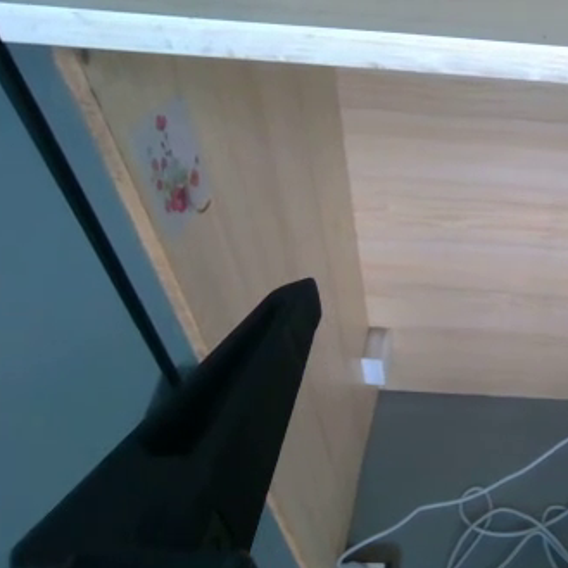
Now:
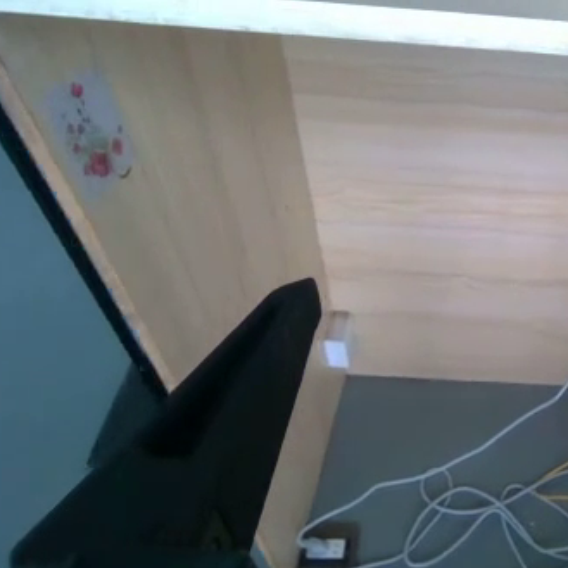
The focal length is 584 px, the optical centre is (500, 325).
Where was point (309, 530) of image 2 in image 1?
[350, 555]
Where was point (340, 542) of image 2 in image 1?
[380, 567]
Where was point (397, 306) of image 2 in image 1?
[436, 322]
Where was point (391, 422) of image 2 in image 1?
[427, 440]
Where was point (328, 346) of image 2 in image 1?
[365, 363]
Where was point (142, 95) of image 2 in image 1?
[215, 123]
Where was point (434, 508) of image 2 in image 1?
[474, 530]
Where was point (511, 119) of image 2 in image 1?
[566, 135]
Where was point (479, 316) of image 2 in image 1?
[519, 333]
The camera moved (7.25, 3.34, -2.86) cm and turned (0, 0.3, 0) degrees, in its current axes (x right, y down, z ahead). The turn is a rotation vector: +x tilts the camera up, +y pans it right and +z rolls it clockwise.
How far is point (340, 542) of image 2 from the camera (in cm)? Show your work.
Match in image 1: (380, 567)
Lens distortion: small
Corrected for the turn = (380, 567) rotated by (0, -0.3, 0) degrees = (377, 567)
Parallax in x = 377 − 340 = 37 px
Pixels from centre = 377 − 500 = -123 px
Depth = (focal length × move right − pixels from centre × move ahead) / parallax = (584 × 7.25 − (-123) × (-2.86)) / 37 = (4234 − 351.78) / 37 = 3882.22 / 37 = 104.9 cm
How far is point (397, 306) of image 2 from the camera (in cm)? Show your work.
Match in image 1: (436, 322)
Lens distortion: small
Corrected for the turn = (436, 322) rotated by (0, -0.3, 0) degrees = (433, 322)
Parallax in x = 433 − 397 = 36 px
Pixels from centre = 433 − 500 = -67 px
Depth = (focal length × move right − pixels from centre × move ahead) / parallax = (584 × 7.25 − (-67) × (-2.86)) / 36 = (4234 − 191.62) / 36 = 4042.38 / 36 = 112.3 cm
